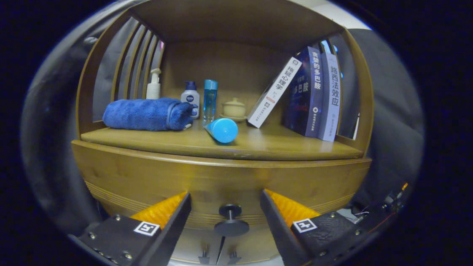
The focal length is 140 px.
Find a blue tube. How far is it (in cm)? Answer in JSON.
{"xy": [221, 130], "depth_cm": 16.2}
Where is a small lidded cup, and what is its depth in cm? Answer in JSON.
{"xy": [234, 108], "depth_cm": 38.7}
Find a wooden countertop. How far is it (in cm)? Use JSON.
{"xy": [273, 146], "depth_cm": 17.9}
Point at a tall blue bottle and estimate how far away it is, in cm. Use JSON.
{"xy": [209, 99], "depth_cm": 40.0}
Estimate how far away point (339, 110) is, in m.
0.245
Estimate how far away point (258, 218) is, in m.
0.155
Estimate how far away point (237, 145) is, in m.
0.175
